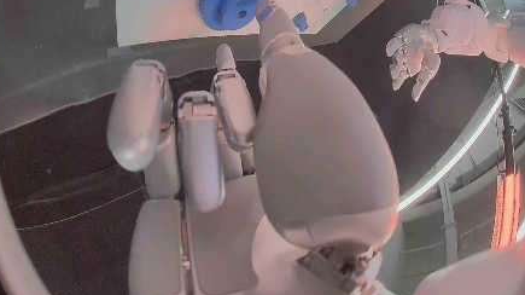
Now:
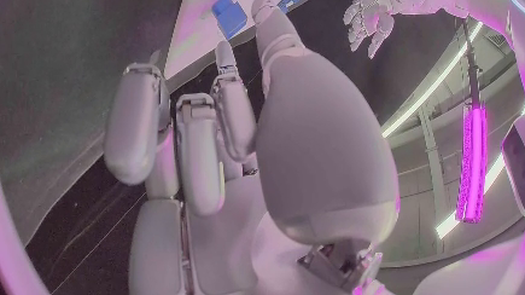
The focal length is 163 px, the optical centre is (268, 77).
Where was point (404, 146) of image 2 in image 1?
[421, 220]
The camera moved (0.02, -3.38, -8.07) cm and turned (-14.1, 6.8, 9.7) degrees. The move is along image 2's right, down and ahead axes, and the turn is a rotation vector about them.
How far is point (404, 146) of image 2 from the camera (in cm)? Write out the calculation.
Match in image 1: (421, 220)
Lens distortion: too large to triangulate
Depth ≈ 210.3 cm
